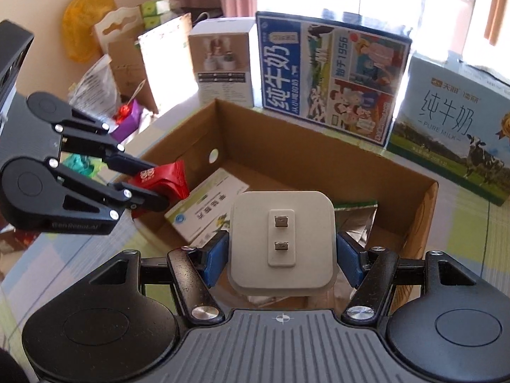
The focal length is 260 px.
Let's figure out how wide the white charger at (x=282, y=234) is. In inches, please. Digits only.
2.0
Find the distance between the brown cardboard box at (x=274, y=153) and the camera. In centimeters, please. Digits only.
38.8
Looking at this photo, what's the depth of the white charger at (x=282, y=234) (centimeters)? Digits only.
12.2
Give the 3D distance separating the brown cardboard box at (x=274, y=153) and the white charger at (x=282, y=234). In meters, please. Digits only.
0.271
